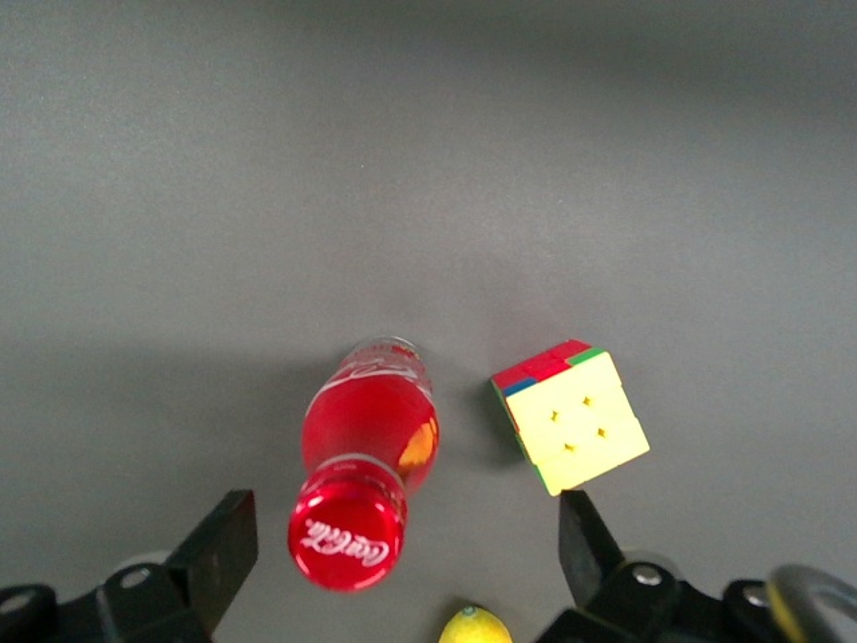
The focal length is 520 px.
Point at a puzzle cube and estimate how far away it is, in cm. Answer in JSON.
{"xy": [571, 415], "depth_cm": 25.3}
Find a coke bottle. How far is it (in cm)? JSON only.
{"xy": [362, 477], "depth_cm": 13.0}
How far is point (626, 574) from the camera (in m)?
0.094
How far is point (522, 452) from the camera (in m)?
0.304
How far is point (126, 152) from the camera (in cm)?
28.2
